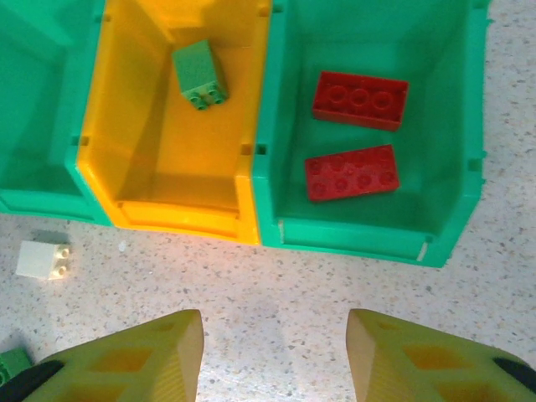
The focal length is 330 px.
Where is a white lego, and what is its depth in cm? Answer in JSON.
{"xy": [42, 260], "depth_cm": 29.1}
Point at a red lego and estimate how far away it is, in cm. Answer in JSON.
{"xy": [363, 100], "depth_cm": 23.9}
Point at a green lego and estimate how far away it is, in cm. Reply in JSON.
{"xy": [199, 74], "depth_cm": 25.5}
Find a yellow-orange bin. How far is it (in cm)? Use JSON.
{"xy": [164, 163], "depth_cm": 28.7}
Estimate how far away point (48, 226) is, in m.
0.31
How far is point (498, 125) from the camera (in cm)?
23.8
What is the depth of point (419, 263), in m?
0.21
